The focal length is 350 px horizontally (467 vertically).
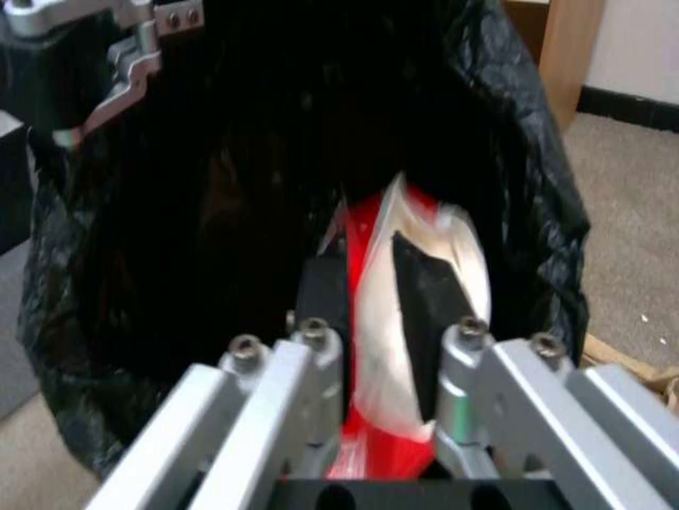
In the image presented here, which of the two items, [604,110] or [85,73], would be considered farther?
[604,110]

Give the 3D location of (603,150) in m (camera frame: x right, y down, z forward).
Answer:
(0.612, -0.187, 0.798)

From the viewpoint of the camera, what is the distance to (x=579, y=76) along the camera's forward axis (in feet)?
2.691

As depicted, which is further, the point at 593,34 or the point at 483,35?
the point at 593,34

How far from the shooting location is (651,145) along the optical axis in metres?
0.783

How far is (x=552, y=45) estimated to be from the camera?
2.082 feet

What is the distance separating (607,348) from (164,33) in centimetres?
56.4

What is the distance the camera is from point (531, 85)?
6.87 inches

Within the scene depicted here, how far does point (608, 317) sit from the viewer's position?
1.784ft

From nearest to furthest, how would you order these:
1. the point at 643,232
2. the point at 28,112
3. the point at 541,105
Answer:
1. the point at 28,112
2. the point at 541,105
3. the point at 643,232

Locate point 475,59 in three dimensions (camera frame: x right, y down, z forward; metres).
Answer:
(0.071, -0.078, 0.181)

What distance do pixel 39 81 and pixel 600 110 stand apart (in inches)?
43.30

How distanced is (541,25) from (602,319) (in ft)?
1.306

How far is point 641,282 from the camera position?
22.59 inches

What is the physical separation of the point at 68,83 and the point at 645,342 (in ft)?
2.266

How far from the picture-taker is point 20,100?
125 millimetres

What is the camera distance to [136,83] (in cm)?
15.1
